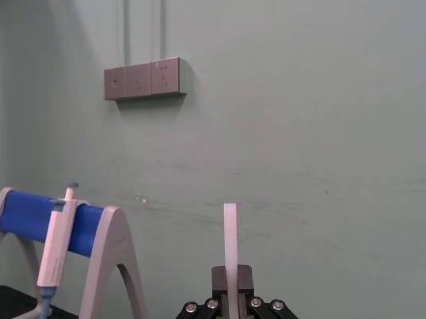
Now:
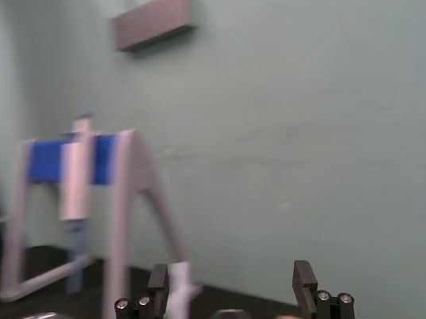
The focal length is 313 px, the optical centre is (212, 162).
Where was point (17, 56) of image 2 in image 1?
[2, 82]
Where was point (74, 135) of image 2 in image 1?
[58, 204]
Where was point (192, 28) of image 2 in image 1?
[182, 95]
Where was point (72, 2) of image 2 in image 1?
[69, 45]
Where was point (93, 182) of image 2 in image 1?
[70, 249]
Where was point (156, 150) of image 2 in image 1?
[130, 199]
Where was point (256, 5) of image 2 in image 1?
[242, 87]
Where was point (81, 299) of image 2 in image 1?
out of view
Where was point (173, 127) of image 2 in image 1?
[150, 181]
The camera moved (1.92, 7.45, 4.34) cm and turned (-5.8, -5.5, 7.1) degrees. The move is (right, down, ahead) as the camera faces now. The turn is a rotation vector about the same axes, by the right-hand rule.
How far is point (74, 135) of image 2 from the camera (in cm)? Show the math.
In image 1: (58, 204)
Lens distortion: small
Without the rotation = (58, 204) rotated by (5.8, 5.5, -7.1) degrees = (99, 187)
Parallax in y = 187 − 135 = 52 px
Pixels from centre = 187 − 162 = 25 px
Depth = (focal length × move down − pixels from centre × move ahead) ÷ parallax = (313 × 7.45 − 25 × 4.34) ÷ 52 = (2331.85 − 108.5) ÷ 52 = 2223.35 ÷ 52 = 42.8 cm
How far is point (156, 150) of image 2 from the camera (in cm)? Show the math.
In image 1: (130, 199)
Lens distortion: small
Without the rotation = (130, 199) rotated by (5.8, 5.5, -7.1) degrees = (165, 175)
Parallax in y = 175 − 150 = 25 px
Pixels from centre = 175 − 162 = 13 px
Depth = (focal length × move down − pixels from centre × move ahead) ÷ parallax = (313 × 7.45 − 13 × 4.34) ÷ 25 = (2331.85 − 56.42) ÷ 25 = 2275.43 ÷ 25 = 91.0 cm
